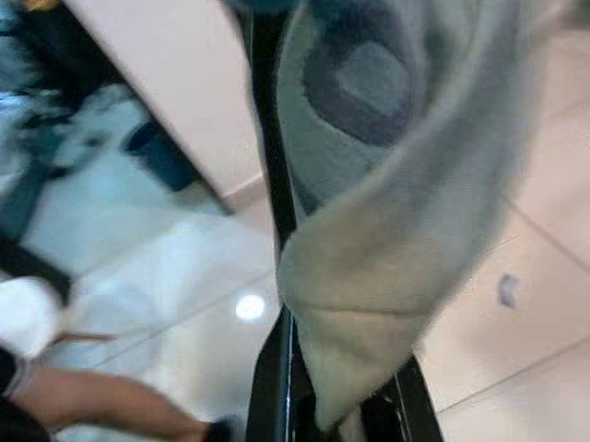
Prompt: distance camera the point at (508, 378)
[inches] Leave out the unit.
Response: 29.4

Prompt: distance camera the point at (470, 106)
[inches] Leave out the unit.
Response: 2.4

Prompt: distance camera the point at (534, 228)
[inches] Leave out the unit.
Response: 35.0

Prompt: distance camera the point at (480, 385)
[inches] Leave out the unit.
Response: 29.7

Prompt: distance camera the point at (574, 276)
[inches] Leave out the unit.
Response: 31.6

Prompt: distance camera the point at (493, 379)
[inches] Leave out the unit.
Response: 29.6

